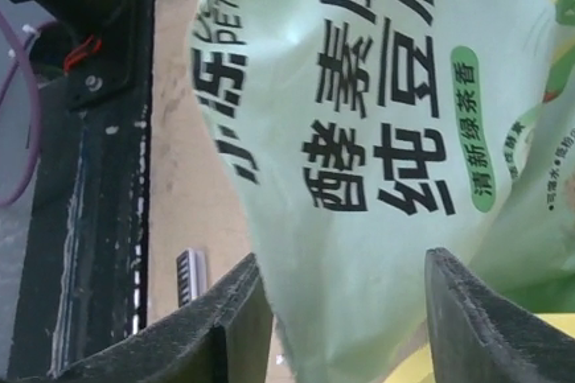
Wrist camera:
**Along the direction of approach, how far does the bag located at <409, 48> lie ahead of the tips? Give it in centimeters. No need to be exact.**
~5 centimeters.

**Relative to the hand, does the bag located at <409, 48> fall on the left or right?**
Right.

